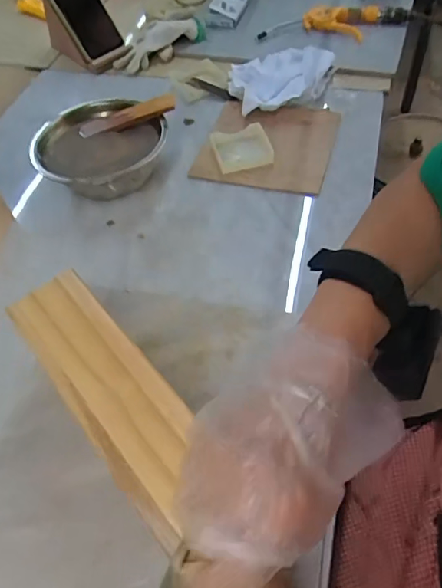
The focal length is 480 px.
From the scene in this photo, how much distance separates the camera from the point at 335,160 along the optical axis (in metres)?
0.638

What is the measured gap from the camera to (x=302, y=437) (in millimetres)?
253

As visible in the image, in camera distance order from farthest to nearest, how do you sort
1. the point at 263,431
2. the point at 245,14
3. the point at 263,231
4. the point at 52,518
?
the point at 245,14 → the point at 263,231 → the point at 52,518 → the point at 263,431

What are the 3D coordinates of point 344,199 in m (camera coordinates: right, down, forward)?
(0.155, -0.119, 0.593)

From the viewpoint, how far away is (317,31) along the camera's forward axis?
84.8 cm

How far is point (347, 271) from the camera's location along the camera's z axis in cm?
31.9

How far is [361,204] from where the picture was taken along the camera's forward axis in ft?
1.916

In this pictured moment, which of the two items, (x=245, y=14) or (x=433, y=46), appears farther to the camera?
(x=433, y=46)

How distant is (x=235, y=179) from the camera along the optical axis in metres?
0.643

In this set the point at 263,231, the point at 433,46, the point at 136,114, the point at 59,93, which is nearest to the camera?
the point at 263,231

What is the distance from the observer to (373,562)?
1.450 ft

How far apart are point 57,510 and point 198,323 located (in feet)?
0.681

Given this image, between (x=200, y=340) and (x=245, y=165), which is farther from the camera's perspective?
(x=245, y=165)

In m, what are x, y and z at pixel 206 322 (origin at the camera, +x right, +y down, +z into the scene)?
(-0.014, 0.029, 0.504)

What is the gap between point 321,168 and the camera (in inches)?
25.16

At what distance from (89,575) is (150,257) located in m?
0.328

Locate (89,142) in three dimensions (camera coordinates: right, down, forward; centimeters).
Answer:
(-18.1, -21.0, 66.5)

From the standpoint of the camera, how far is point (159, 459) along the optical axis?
0.325 metres

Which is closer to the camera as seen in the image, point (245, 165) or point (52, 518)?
point (52, 518)

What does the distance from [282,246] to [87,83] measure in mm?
511

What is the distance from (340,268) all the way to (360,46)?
65.8cm

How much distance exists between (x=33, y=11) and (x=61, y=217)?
24.28 inches

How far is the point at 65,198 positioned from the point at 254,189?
25.4 centimetres
